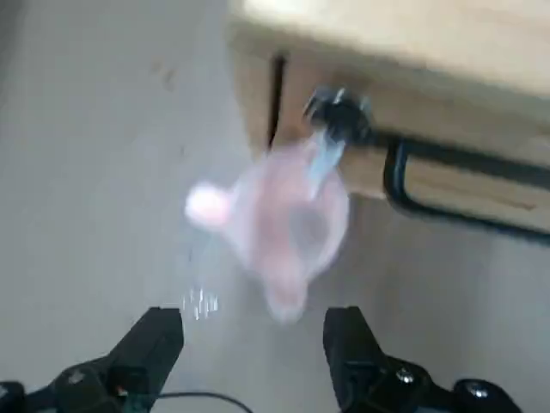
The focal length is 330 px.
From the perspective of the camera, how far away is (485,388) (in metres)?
0.09

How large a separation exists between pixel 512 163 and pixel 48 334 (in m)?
0.49

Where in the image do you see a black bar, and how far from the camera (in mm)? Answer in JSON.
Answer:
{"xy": [473, 159], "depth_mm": 159}

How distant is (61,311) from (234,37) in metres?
0.43

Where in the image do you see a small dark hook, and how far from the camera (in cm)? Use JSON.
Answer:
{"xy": [339, 109], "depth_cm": 12.4}

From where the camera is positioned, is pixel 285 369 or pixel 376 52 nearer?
pixel 376 52

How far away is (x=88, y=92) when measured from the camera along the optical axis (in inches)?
15.83

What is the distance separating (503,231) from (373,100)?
10.5 cm

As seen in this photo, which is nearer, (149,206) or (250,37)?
(250,37)

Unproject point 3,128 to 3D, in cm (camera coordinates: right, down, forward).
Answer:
(-33.1, -9.9, 39.9)

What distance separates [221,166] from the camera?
1.336ft

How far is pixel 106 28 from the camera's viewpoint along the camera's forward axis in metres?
0.40

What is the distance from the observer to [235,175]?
40.8 centimetres

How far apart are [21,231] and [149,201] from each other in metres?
0.16

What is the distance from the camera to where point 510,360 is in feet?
1.38

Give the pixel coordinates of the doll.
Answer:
(279,225)

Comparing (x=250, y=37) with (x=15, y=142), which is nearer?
(x=250, y=37)

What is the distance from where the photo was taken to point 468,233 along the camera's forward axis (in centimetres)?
41.8

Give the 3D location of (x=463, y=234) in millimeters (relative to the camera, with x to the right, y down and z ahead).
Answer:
(235, 31, 418)

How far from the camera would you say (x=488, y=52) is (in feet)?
0.27
